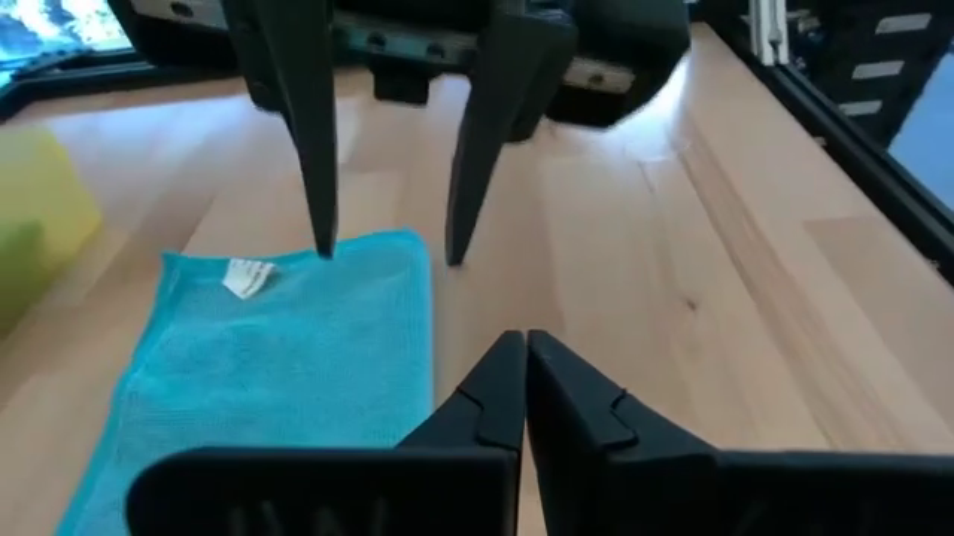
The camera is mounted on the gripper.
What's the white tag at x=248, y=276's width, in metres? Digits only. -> 0.026
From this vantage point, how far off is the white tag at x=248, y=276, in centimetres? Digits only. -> 27.9
